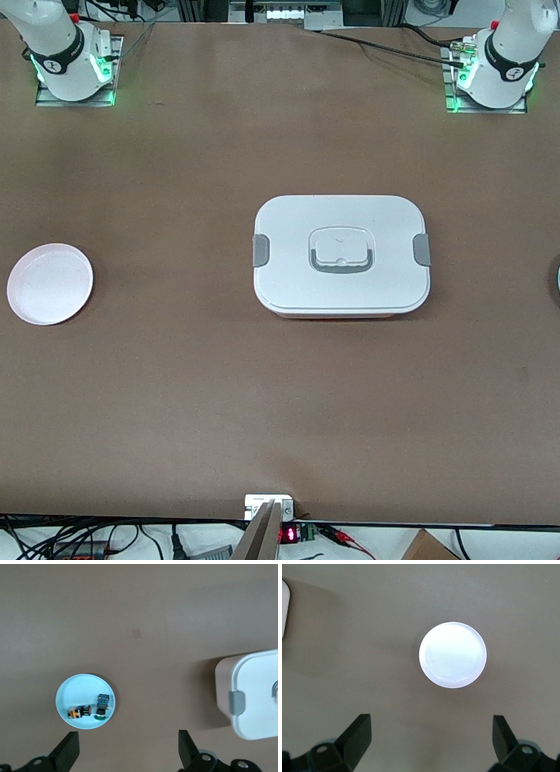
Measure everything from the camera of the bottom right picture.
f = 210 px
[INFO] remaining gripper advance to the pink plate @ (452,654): 16.7 in.
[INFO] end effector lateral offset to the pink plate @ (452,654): Right by 1.1 in.
